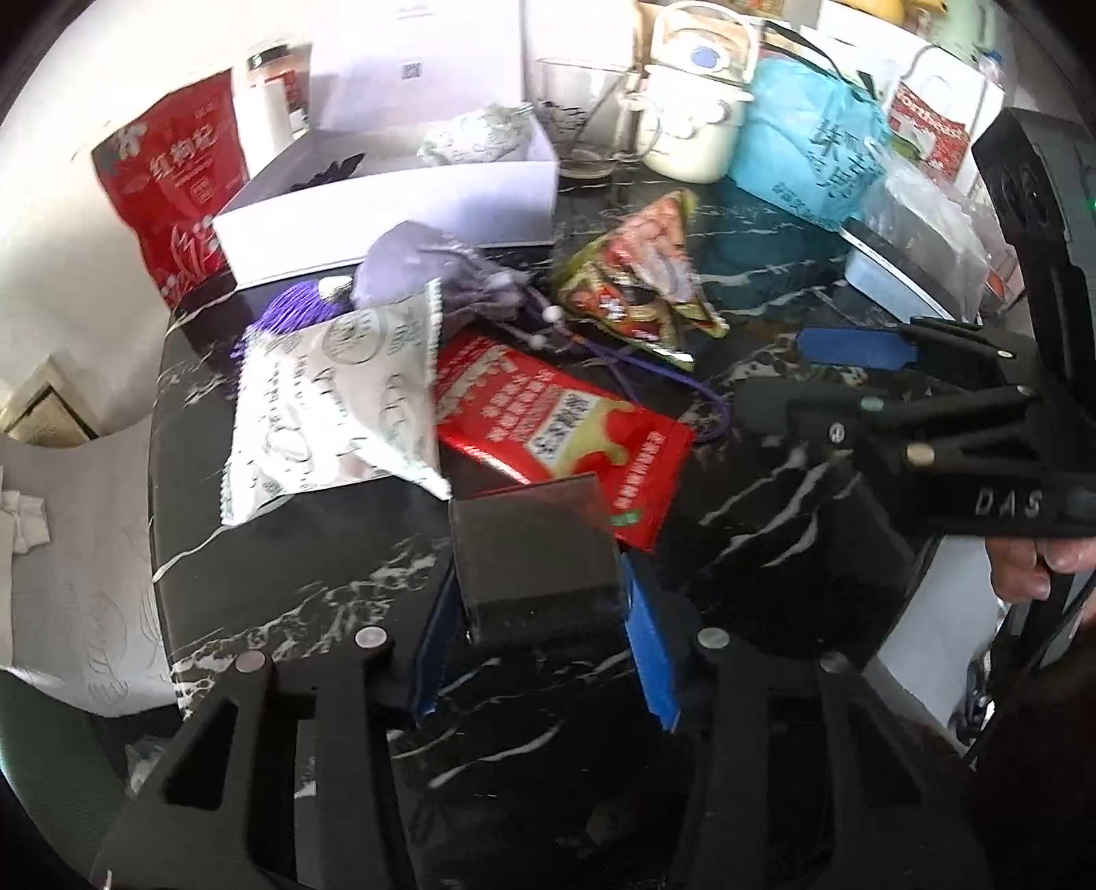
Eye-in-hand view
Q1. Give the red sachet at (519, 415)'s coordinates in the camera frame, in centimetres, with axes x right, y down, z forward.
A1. (-0.9, -1.0, 16.3)

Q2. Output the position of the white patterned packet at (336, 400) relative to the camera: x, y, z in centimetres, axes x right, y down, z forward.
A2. (-6.2, -1.3, 11.6)

